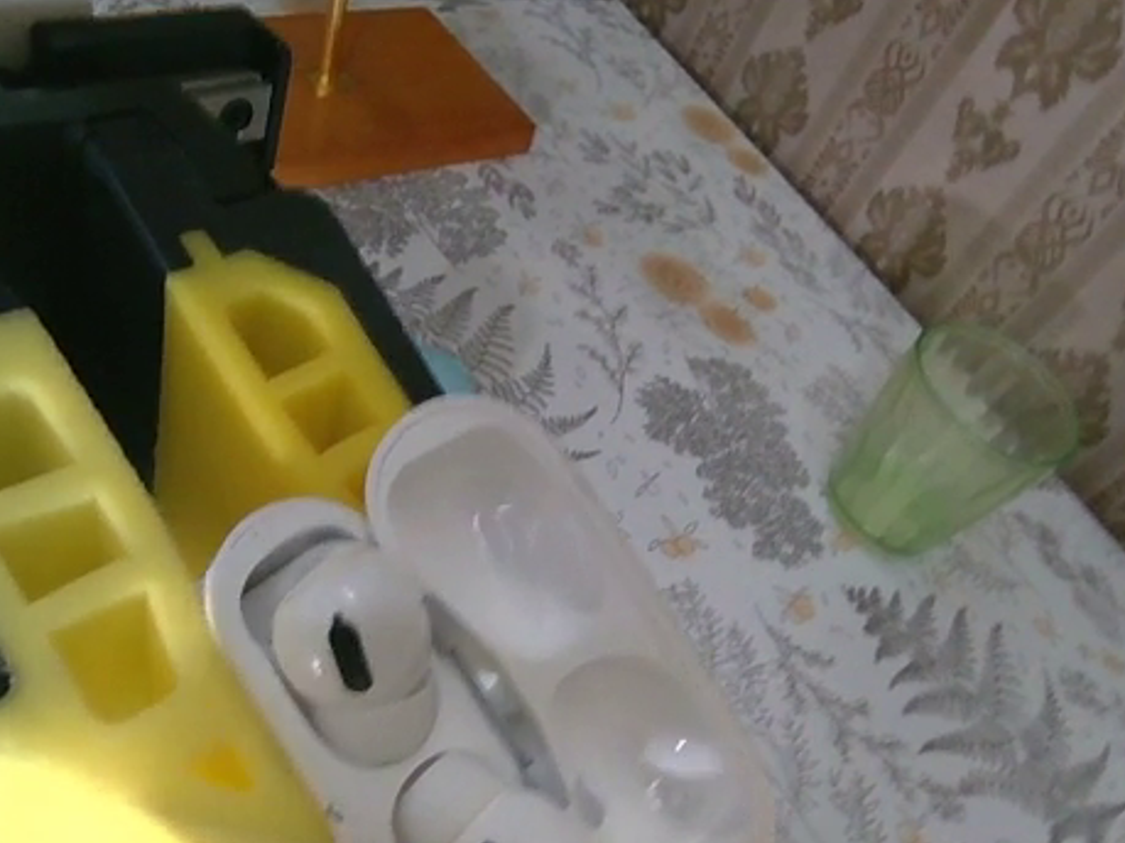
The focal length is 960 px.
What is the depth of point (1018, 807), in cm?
41.0
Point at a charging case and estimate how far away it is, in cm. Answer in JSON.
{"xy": [572, 680], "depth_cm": 9.8}
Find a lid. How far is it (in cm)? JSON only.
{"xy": [479, 503], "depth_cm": 10.1}
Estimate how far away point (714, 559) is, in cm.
43.4
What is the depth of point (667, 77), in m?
0.676
